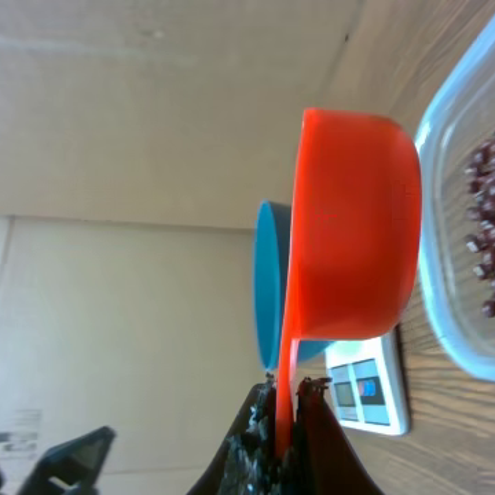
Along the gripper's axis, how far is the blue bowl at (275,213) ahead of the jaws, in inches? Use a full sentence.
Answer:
The approach depth from the fingertips to the blue bowl is about 11.7 in.
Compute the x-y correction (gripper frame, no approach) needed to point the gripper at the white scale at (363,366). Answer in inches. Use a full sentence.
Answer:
The sideways and vertical offset from the gripper's axis to the white scale at (363,366) is 2.3 in right and 7.6 in down.
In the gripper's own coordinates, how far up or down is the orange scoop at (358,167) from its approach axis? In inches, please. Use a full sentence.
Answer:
The TCP, moving up or down in the gripper's frame to center on the orange scoop at (358,167), needs to go 1.8 in up.
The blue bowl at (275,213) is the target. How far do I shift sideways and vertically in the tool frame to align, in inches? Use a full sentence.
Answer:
Aligning the claw with the blue bowl at (275,213) in the end effector's frame takes 0.8 in left and 2.6 in down.
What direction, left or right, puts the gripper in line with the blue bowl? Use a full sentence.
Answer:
The side of the gripper that the blue bowl is on is the left.
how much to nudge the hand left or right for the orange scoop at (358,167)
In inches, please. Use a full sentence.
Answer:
The side offset from the fingertips to the orange scoop works out to 0.5 in right.
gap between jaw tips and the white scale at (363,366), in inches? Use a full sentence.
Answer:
From the end effector fingertips to the white scale it is 12.6 in.
